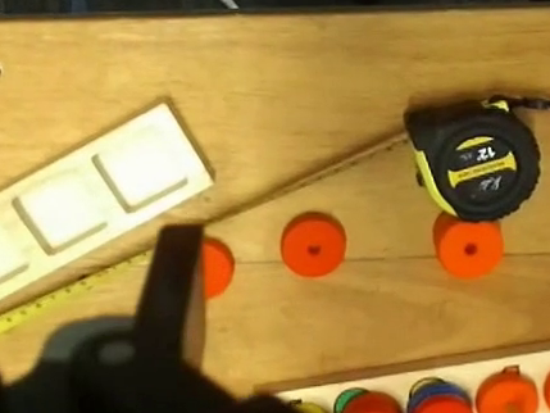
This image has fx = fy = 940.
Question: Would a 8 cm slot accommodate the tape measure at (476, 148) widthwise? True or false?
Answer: true

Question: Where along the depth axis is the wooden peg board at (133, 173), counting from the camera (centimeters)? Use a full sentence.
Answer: The depth of the wooden peg board at (133, 173) is 51.4 cm.

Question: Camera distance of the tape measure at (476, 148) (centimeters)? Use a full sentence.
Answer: Looking through the camera, the tape measure at (476, 148) is about 48.9 cm away.

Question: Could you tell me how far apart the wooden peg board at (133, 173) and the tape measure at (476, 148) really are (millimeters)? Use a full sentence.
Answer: Measured point to point, the wooden peg board at (133, 173) and the tape measure at (476, 148) are 184 mm apart.

